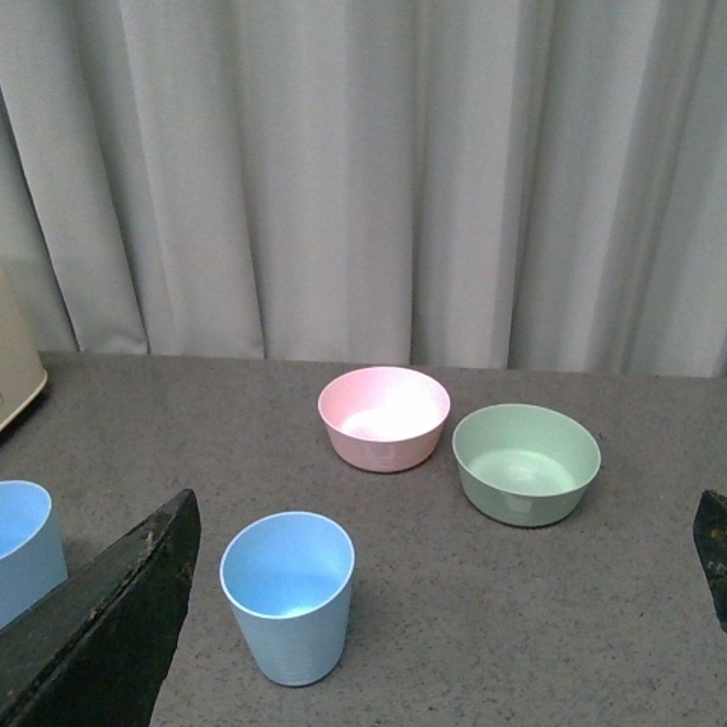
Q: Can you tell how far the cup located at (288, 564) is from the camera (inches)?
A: Along the camera's viewing axis, the cup located at (288, 564) is 15.4 in out.
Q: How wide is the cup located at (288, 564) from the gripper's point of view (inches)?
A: For the cup located at (288, 564), the width is 2.8 in.
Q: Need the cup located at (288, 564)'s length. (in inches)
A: Measured along its longest side, the cup located at (288, 564) is about 3.9 in.
